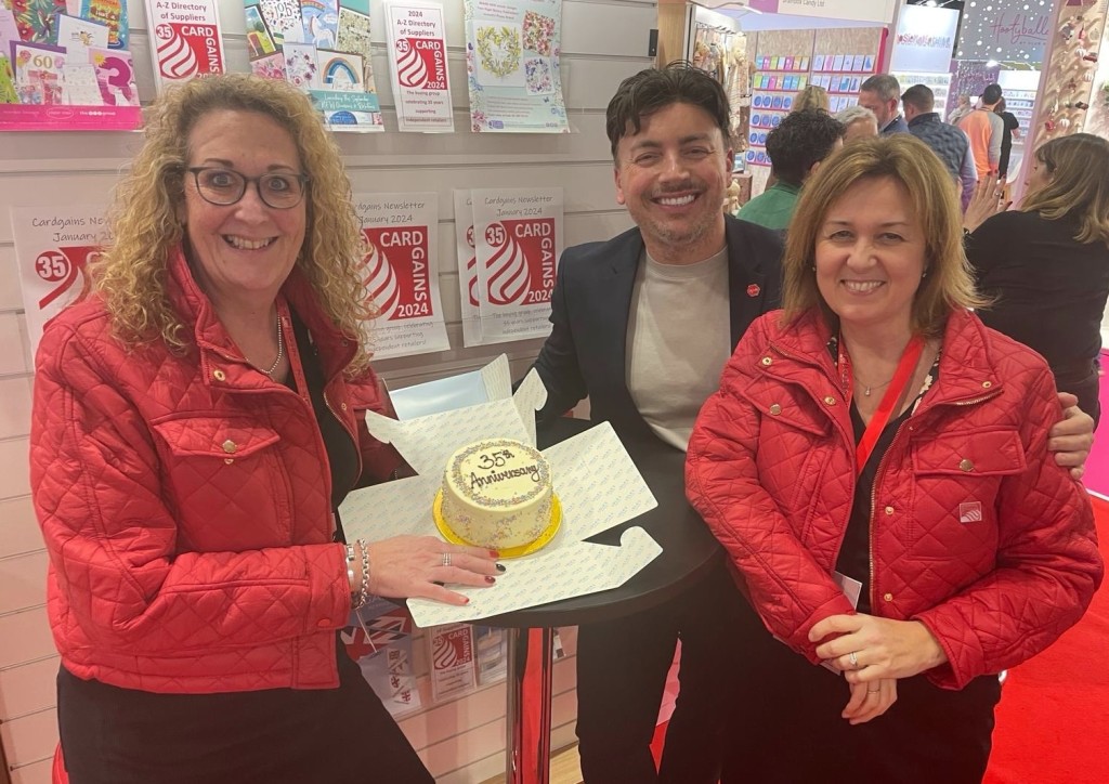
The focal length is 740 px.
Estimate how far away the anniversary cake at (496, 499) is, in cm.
128.8
